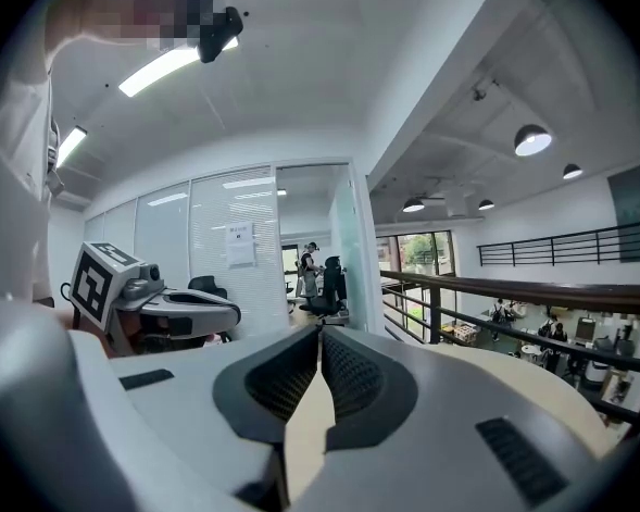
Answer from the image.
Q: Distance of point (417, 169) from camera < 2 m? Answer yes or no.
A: No.
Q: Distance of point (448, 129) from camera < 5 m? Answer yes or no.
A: Yes.
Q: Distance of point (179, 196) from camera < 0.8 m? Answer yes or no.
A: No.
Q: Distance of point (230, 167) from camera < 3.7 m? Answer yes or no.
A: Yes.
